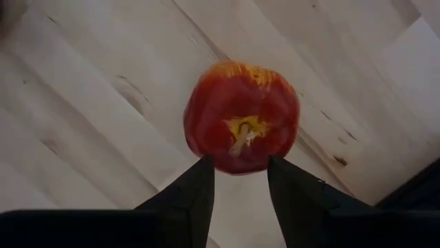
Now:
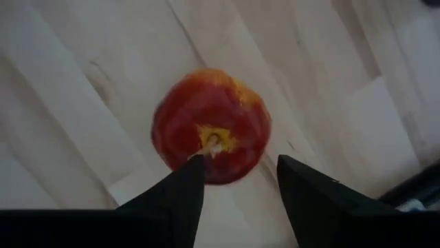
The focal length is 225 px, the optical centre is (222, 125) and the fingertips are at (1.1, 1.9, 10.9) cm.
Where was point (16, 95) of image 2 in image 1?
[64, 117]
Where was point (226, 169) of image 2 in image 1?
[264, 153]
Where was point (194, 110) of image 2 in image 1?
[217, 107]
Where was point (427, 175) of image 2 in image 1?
out of view
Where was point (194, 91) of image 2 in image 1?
[211, 90]
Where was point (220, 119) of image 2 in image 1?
[244, 108]
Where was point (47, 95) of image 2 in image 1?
[89, 113]
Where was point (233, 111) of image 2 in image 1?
[254, 96]
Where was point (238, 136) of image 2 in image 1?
[267, 118]
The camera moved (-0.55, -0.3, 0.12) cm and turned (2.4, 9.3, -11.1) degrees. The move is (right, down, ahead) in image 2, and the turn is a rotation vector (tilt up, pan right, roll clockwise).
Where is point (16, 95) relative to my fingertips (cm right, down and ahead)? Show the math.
Match in image 1: (64, 117)
Lens distortion: small
Without the rotation = (64, 117) rotated by (-2.4, -9.3, 11.1) degrees = (7, 88)
Disparity in x = 7 - 16 = -9 px, too small to triangulate
Depth ≈ 18.6 cm
Right of the camera ≈ -17.3 cm
Down from the camera ≈ -2.5 cm
From the fingertips = (right, down, depth) - fingertips = (-17.3, -2.5, 18.6) - (1.1, 1.9, 10.9) = (-18.4, -4.4, 7.7) cm
Would closing now pinch that exact spot? no
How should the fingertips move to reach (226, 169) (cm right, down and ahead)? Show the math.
Match in image 1: (264, 153)
Lens distortion: small
Without the rotation = (264, 153) rotated by (-2.4, -9.3, 11.1) degrees = (220, 166)
Disparity in x = 220 - 226 = -6 px, too small to triangulate
Depth ≈ 12.9 cm
Right of the camera = (x - centre x) × depth / focal length = (226 - 222) × 12.9 / 225 = 0.2 cm
Down from the camera = (y - centre y) × depth / focal length = (169 - 125) × 12.9 / 225 = 2.5 cm
From the fingertips = (right, down, depth) - fingertips = (0.2, 2.5, 12.9) - (1.1, 1.9, 10.9) = (-0.9, 0.6, 2.0) cm
Would closing now pinch that exact spot? no
